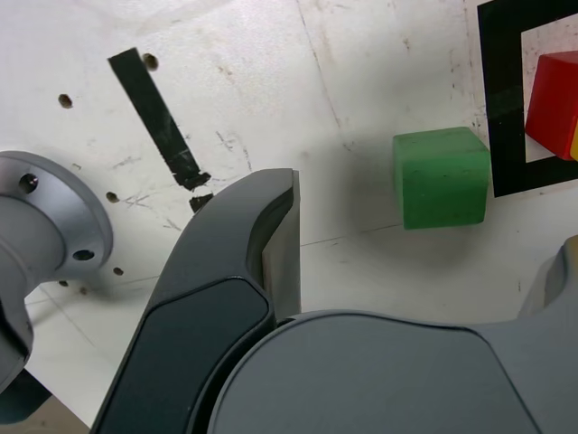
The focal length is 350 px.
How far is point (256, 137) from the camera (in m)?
0.212
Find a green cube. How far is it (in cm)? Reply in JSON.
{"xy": [442, 165], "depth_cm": 16.6}
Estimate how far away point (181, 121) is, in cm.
21.3
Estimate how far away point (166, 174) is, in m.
0.234
